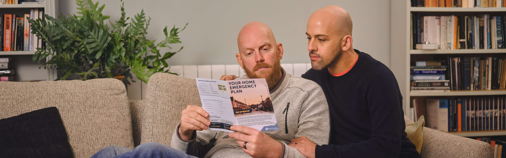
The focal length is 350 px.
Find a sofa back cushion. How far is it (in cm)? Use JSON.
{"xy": [166, 106], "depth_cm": 152.7}
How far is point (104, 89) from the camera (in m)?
1.533
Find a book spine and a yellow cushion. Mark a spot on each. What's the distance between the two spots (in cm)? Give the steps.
Book spine: at (31, 34), depth: about 213.0 cm
Yellow cushion: at (416, 133), depth: about 144.3 cm
Offset in the image plane: about 208.8 cm
Depth offset = 213.0 - 144.3 = 68.7 cm
Total distance = sqrt(offset in the image plane^2 + depth offset^2) = sqrt(208.8^2 + 68.7^2) = 219.8 cm
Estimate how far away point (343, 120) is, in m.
1.381
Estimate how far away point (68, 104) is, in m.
1.462
